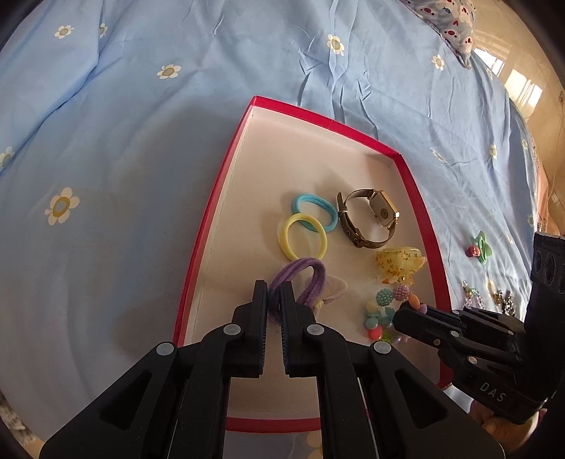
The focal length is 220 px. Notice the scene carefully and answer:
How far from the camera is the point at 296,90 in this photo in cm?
33.5

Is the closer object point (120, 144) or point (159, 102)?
point (120, 144)

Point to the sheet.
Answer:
[106, 141]

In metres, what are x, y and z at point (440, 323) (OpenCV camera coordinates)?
(0.111, 0.060, 0.102)

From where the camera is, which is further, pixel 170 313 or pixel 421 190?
pixel 421 190

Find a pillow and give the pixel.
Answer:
(448, 21)

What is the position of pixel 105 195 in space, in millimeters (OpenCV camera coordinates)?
(-162, -36, 163)

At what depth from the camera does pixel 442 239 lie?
226 millimetres

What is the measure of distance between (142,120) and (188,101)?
75 mm

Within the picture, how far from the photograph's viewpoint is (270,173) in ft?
0.630

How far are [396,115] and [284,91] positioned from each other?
0.837 ft

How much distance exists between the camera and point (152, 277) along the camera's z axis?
0.138m

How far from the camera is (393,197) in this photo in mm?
231

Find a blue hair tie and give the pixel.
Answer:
(314,212)

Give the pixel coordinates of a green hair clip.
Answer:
(480, 246)

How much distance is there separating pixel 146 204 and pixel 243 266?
105 mm

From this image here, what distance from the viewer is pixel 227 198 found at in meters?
0.166

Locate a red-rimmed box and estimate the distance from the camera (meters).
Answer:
(201, 254), 0.118 meters

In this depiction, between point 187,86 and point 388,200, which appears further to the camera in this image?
point 187,86

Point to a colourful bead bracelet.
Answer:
(388, 307)

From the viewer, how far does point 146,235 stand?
0.153 meters

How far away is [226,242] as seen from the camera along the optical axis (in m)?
0.148

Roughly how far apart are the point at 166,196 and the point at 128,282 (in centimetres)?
8.3
